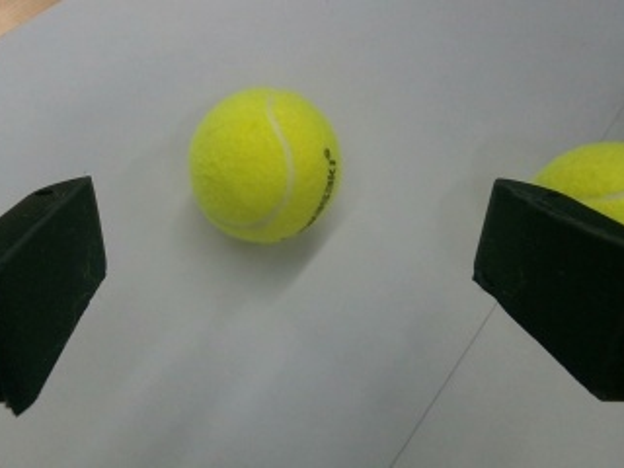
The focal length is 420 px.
- Teleop here, how wide is the tennis ball at 264,158 so I can set the jaws?
- 61 millimetres.
